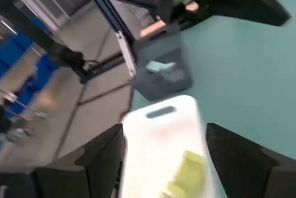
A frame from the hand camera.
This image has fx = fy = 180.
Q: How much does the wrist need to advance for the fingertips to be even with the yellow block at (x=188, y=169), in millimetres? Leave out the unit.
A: 132
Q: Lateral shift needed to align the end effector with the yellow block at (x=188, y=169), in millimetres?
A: 58 right
